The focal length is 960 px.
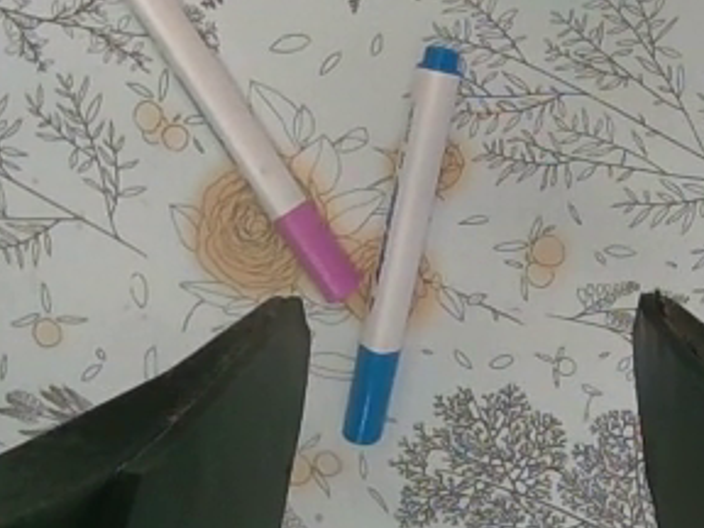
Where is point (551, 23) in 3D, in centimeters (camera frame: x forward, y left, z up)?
(27.8, -5.9, 7.2)

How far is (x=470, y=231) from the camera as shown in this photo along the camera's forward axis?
0.961 ft

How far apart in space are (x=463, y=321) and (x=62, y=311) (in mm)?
127

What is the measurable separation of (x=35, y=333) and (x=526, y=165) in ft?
0.540

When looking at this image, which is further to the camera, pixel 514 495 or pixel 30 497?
pixel 514 495

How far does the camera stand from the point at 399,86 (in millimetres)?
289

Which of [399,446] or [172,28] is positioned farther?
[399,446]

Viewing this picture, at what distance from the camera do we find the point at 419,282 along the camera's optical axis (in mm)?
299

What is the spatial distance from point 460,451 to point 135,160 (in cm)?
13.6

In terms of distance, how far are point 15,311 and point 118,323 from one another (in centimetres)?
3.3

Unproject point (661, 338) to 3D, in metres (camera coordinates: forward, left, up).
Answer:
(0.127, -0.042, -0.010)

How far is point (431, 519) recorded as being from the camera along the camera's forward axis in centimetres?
31.2

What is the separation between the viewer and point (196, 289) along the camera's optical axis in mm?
311

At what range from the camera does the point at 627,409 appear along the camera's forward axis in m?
0.295

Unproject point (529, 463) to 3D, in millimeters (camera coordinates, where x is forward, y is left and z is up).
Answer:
(303, -56, -63)

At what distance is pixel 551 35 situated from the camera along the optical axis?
27.8 cm

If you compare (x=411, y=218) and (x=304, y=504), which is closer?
(x=411, y=218)

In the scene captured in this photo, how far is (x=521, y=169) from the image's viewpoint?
28.7cm

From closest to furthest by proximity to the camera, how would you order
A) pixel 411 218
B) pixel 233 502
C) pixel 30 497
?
pixel 30 497 → pixel 233 502 → pixel 411 218

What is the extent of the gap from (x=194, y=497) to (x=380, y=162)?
0.206 m

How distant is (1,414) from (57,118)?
98mm

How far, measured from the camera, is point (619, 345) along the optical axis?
29.2 cm

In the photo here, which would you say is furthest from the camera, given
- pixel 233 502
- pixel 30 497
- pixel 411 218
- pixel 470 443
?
pixel 470 443
